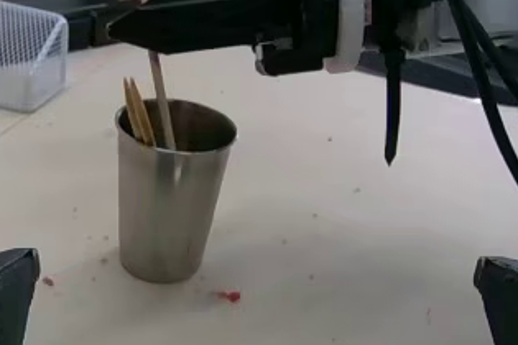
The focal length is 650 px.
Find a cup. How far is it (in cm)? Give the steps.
Pixel: (168, 193)
Opposite edges: (175, 99), (179, 281)
Apparent size = √((179 - 175)² + (281 - 99)²) = 182 px
Real size ≈ 9.5 cm
Distance from the camera = focal length × real size / apparent size = 650 × 9.5 / 182 = 33.9 cm
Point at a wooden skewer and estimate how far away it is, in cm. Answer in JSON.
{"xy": [163, 109], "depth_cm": 30.8}
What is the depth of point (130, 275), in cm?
34.6
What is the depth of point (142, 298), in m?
0.330
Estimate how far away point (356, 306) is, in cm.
34.7
